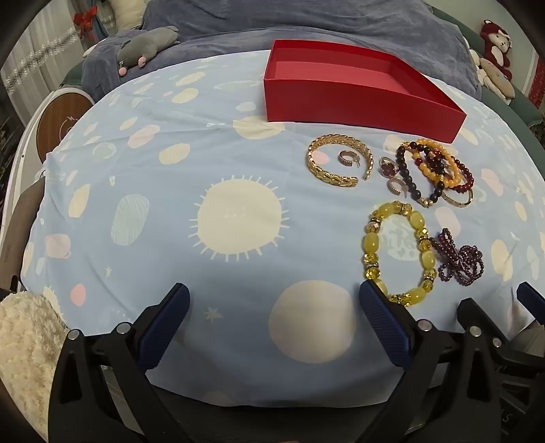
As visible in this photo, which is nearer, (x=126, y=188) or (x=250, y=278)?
(x=250, y=278)

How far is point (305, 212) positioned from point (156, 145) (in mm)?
178

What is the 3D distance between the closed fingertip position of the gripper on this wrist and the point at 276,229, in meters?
0.030

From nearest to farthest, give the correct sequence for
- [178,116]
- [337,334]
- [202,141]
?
[337,334] < [202,141] < [178,116]

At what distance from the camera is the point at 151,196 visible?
157 mm

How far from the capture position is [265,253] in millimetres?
129

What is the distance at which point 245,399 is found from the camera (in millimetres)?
84

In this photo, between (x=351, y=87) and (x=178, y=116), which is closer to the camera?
(x=351, y=87)

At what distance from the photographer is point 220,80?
28.3 centimetres

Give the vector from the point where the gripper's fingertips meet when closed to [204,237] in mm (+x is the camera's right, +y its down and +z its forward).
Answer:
(-46, -24, 5)

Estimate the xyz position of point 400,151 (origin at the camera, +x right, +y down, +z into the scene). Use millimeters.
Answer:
(123, -68, 168)

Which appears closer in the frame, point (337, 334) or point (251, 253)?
point (337, 334)

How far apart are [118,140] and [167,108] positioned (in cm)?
8.5

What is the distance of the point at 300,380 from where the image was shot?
0.290 feet

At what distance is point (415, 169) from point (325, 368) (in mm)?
182

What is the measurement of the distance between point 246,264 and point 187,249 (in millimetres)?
42

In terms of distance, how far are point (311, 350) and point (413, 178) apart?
163 mm

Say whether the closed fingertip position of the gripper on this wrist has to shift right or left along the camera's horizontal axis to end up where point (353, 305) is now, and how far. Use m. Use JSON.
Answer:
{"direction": "right", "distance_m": 0.047}

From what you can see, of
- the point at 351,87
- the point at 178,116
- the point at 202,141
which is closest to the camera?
the point at 351,87

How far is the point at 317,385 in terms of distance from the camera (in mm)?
86

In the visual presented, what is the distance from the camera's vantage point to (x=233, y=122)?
0.666ft

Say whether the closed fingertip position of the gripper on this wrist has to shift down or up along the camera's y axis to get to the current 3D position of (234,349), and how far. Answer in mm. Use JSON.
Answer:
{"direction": "down", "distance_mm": 36}

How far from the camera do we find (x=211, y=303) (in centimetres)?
11.3

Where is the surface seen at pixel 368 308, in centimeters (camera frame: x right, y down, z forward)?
(5.0, 4.6, 9.6)

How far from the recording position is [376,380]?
0.083 metres

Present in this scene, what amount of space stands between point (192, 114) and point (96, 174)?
14.4cm

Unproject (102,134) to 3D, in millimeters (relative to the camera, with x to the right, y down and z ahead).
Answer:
(-289, -147, 243)
